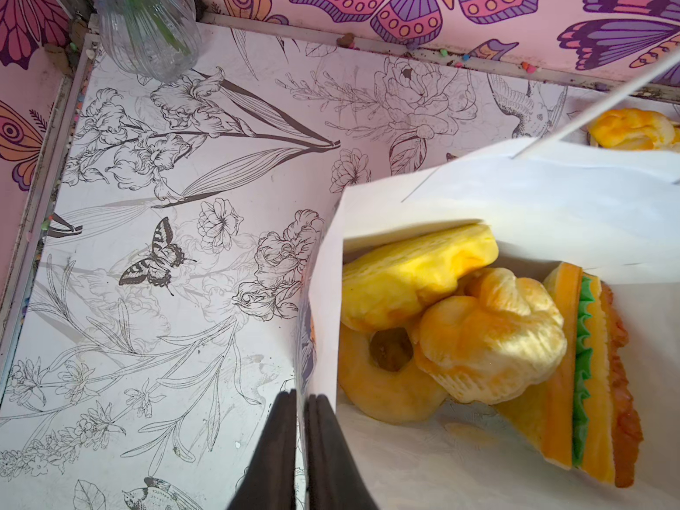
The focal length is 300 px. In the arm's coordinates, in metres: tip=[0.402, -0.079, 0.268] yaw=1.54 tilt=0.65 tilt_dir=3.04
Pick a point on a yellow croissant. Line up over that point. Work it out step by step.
Yellow croissant: at (490, 343)
Going straight down, the gripper lands at: (296, 330)
Gap right in the image ≈ 0.101 m
Gap up in the image ≈ 0.011 m, after correcting for the viewing angle (in raw pixels, the point is below the landing spot)
Image right, in the arm's axes = (cos(yaw), sin(yaw)) = (cos(1.54), sin(1.54)) = (0.031, 1.000)
Image up, in the arm's axes = (-sin(yaw), cos(yaw)) = (-1.000, 0.031)
Move = gap right · image right + gap up · image up = 0.101 · (0.031, 1.000) + 0.011 · (-1.000, 0.031) = (-0.008, 0.101) m
Goal = tip + move = (0.402, -0.079) + (-0.008, 0.101) = (0.394, 0.022) m
Distance to move = √((-0.008)² + 0.101²) = 0.101 m
Lined up before moving (within 0.02 m)? 0.101 ≥ 0.02, so no
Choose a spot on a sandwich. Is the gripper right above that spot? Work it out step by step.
Sandwich: at (574, 416)
Going straight down, the gripper lands at: (296, 330)
Gap right in the image ≈ 0.157 m
Gap up in the image ≈ -0.029 m
Image right, in the arm's axes = (cos(yaw), sin(yaw)) = (cos(1.54), sin(1.54)) = (0.031, 1.000)
Image up, in the arm's axes = (-sin(yaw), cos(yaw)) = (-1.000, 0.031)
Move = gap right · image right + gap up · image up = 0.157 · (0.031, 1.000) + (-0.029) · (-1.000, 0.031) = (0.034, 0.156) m
Goal = tip + move = (0.402, -0.079) + (0.034, 0.156) = (0.436, 0.077) m
Distance to move = √(0.034² + 0.156²) = 0.160 m
Lined up (within 0.02 m)? 0.160 ≥ 0.02, so no
